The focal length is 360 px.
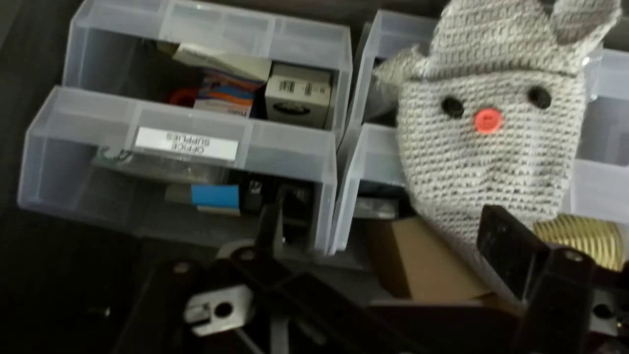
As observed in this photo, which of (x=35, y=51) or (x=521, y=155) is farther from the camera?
(x=35, y=51)

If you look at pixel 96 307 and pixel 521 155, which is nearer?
pixel 521 155

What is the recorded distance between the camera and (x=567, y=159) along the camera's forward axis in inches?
10.96

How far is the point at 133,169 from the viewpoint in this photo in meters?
0.388

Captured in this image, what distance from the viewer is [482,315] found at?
0.091 metres

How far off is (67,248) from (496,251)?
0.448 meters

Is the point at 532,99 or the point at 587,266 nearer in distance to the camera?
the point at 587,266

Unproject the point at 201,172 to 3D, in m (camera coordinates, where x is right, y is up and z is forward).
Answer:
(-0.121, 0.005, 0.384)

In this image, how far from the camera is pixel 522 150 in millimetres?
274

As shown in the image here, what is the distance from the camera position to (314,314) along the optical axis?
0.081 metres

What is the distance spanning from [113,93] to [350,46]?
0.920 ft

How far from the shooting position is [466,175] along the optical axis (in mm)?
280

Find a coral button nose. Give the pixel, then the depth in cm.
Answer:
(488,121), 27.6 cm

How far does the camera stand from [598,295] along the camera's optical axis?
11.1 centimetres

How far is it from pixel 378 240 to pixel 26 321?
0.390 metres

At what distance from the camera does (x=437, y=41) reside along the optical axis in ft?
0.928

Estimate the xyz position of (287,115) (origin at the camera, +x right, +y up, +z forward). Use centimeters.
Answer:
(-3.8, 8.4, 49.1)

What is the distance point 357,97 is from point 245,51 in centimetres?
13.1
